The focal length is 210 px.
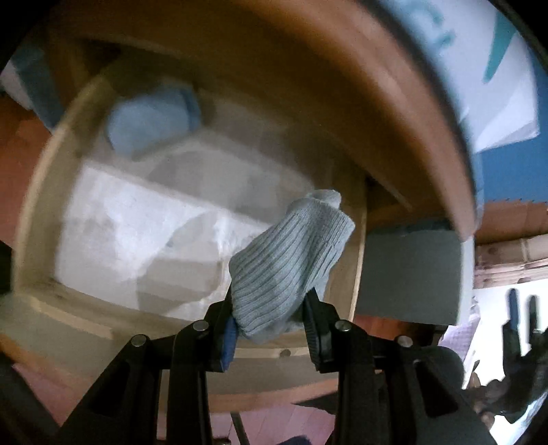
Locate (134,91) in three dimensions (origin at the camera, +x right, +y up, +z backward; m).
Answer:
(-0.139, 0.142, -0.142)

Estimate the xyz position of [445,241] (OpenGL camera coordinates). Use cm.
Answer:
(30.5, -1.5, -27.9)

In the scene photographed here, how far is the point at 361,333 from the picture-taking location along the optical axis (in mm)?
71

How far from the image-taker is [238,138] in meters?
0.216

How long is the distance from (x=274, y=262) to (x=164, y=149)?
160mm

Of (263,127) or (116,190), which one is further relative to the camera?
(263,127)

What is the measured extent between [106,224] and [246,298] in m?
0.145

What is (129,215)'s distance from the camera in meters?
0.154

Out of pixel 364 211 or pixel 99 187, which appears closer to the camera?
pixel 99 187

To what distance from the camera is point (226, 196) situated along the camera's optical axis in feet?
0.677

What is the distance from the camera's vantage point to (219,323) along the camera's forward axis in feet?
0.263

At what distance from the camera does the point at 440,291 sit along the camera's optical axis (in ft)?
0.848

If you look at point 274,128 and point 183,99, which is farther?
point 274,128

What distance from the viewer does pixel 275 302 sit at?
95 mm

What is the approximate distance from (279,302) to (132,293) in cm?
14.0

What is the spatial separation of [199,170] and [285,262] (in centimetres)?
14.3

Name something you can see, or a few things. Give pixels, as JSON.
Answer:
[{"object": "open drawer", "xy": [30, 205]}]

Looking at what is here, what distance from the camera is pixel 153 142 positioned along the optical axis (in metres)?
0.165
